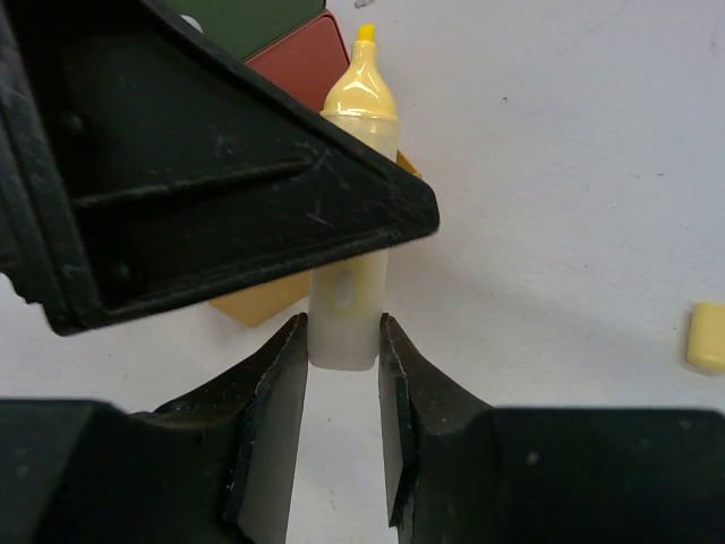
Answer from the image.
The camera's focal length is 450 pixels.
Prompt: How far is pixel column 431, row 92 from me, looking through this camera?
A) 770 mm
B) 448 mm
Response: B) 448 mm

Prompt: Tell me if pixel column 409, row 65 is beyond 1000 mm from the camera.
A) Yes
B) No
Response: B) No

Prompt: Need depth of pixel column 80, row 291 from the camera.
A) 81 mm
B) 169 mm
Response: A) 81 mm

Prompt: What's the distance from my viewpoint to pixel column 668, row 64?
A) 1147 mm
B) 660 mm
C) 380 mm
D) 1995 mm
Response: C) 380 mm

Prompt: how far between pixel column 80, row 291 and pixel column 668, row 64
A) 287 mm
B) 474 mm
Response: B) 474 mm

Prompt: what is distance between pixel column 445, row 162 and pixel column 409, row 65
A) 71 mm
B) 150 mm
Response: B) 150 mm

Prompt: How far is it from pixel column 431, row 92 over to pixel column 602, row 149?
A) 175 mm
B) 245 mm
Response: A) 175 mm

